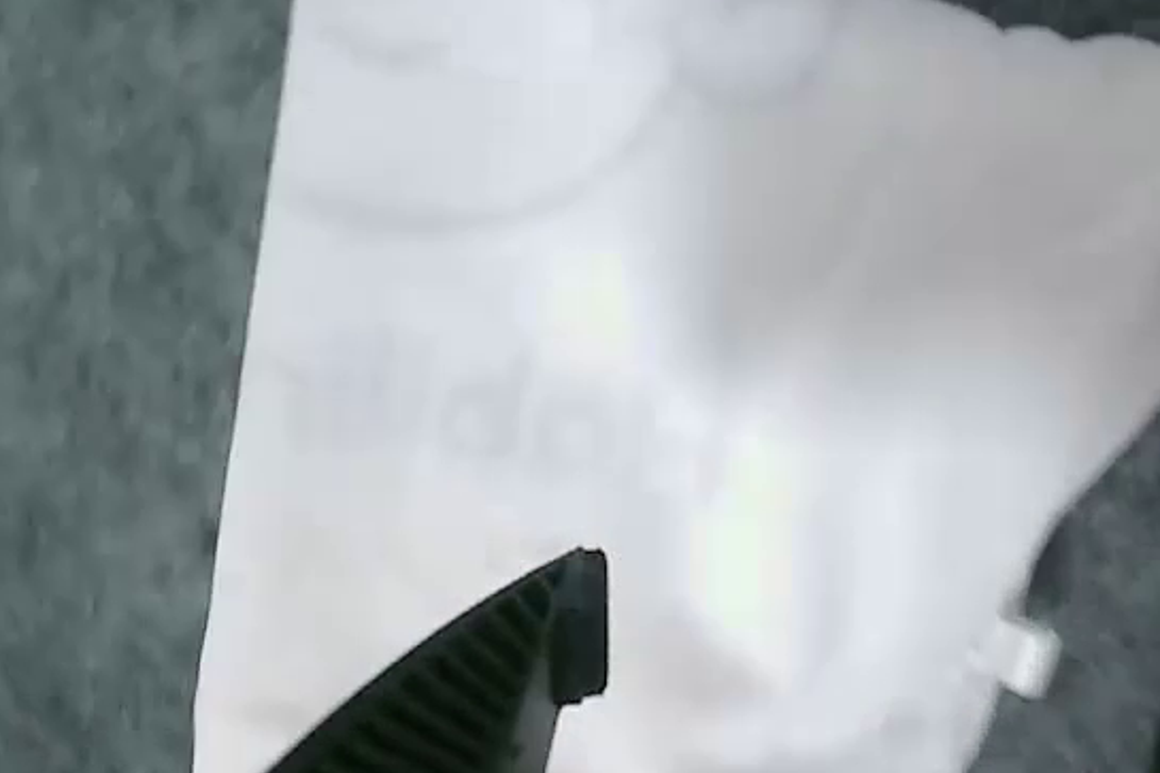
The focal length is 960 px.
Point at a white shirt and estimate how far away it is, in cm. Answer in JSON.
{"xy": [720, 339], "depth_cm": 17.9}
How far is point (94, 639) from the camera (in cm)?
20.8
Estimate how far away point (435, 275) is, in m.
0.180
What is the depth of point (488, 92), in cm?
17.1
